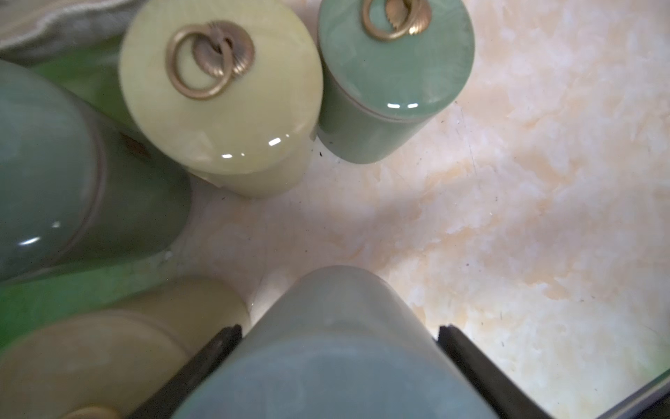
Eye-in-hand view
<question>Give the depth of the pale yellow canister near column 221, row 83 relative to the camera.</question>
<answer>Approx. 8.4 cm.</answer>
<question>Depth of the counter near column 362, row 218 from the viewer?</question>
<answer>Approx. 18.8 cm.</answer>
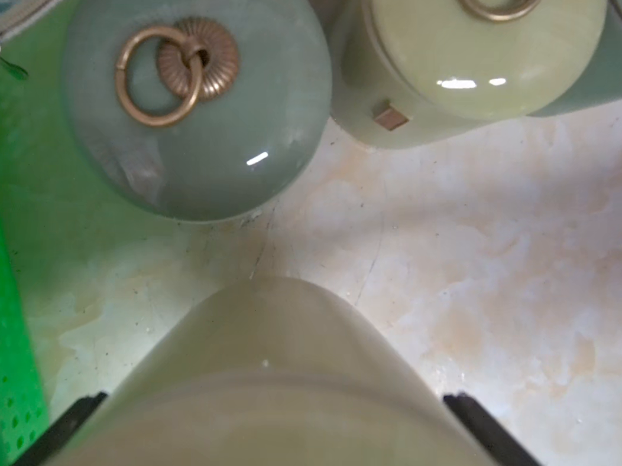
<question>Give the depth of pixel column 448, row 427 relative to the camera.</question>
<answer>Approx. 6.6 cm.</answer>
<question>Depth of pixel column 582, row 114 from the viewer?</question>
<answer>Approx. 23.1 cm.</answer>
